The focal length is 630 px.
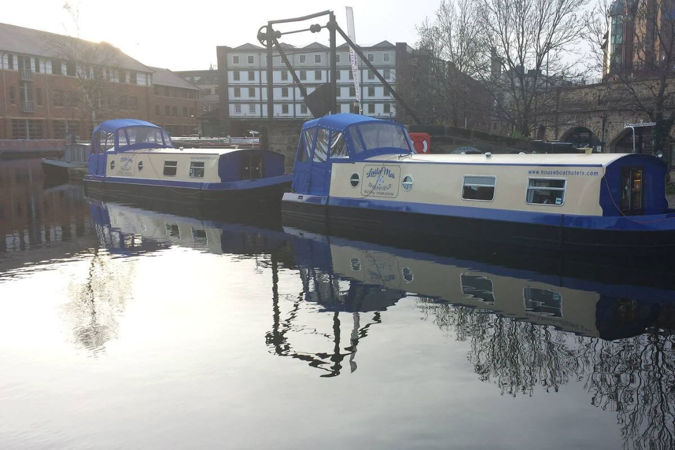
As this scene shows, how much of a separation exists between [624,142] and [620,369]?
43907 mm

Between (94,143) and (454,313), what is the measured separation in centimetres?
2351

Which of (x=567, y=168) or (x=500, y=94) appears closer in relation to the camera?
(x=567, y=168)

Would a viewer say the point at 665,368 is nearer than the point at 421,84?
Yes

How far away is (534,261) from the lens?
40.5 feet

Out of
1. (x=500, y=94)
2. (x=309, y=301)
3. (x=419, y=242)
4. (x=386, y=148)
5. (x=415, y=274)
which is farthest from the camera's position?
(x=500, y=94)

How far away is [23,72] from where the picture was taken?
64875 mm

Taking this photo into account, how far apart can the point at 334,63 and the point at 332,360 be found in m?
17.5

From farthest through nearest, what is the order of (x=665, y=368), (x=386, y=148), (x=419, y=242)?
(x=386, y=148)
(x=419, y=242)
(x=665, y=368)

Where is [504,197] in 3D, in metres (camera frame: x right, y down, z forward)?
(3.67, -0.60, 13.93)

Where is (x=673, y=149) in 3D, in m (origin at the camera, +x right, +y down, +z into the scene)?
(15.88, -3.55, 30.03)

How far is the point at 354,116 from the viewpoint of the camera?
17.9m

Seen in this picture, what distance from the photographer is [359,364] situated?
271 inches

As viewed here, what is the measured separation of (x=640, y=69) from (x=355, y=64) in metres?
13.7

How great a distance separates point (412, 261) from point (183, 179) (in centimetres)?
1327

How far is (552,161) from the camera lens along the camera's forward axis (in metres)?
13.5

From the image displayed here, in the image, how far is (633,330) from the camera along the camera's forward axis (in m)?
7.98

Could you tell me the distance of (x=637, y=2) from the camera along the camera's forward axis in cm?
2439

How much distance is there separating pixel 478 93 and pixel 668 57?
25441 mm

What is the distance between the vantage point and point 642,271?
1134 centimetres

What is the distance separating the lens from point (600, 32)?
86.5 ft

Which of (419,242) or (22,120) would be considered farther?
(22,120)

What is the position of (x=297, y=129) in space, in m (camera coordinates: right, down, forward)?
(-1.60, -3.86, 25.58)
